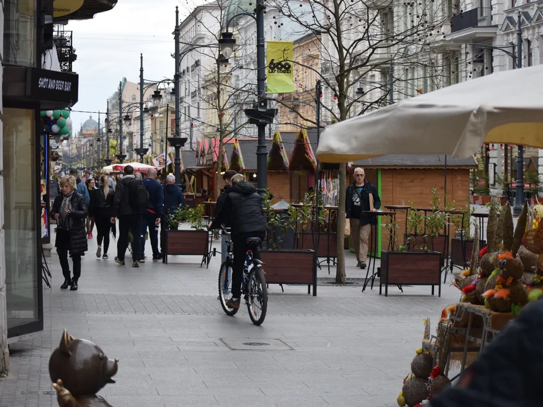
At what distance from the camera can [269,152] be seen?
1188 inches

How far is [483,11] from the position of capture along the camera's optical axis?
52654mm

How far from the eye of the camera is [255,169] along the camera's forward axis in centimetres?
3421

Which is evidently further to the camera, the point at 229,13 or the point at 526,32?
the point at 526,32

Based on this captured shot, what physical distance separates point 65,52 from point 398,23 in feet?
52.4

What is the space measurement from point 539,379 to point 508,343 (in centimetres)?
6

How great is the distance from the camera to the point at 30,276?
8.67m

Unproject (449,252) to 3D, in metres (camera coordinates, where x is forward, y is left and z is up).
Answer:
(19.88, -3.92, -1.09)

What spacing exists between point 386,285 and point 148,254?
8915mm

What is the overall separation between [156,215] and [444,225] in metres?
6.15

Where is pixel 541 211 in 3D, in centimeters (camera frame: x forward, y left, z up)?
(679, -203, -6)

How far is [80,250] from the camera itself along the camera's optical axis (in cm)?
1378

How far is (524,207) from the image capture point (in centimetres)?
595

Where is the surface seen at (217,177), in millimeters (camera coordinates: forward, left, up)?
(33513, 2007, 977)

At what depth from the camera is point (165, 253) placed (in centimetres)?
1904

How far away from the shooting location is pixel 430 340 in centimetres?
667

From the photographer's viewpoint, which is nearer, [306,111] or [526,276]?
[526,276]

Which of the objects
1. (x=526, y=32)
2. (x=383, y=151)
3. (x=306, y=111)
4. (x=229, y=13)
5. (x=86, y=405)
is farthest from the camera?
(x=306, y=111)

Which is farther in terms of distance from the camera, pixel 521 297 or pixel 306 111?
pixel 306 111

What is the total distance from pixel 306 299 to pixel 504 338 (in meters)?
12.5

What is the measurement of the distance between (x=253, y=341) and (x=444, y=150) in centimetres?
551

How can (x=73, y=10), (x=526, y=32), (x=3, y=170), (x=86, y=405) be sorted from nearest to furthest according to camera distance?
(x=86, y=405) → (x=3, y=170) → (x=73, y=10) → (x=526, y=32)

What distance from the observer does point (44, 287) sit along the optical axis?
1450 centimetres
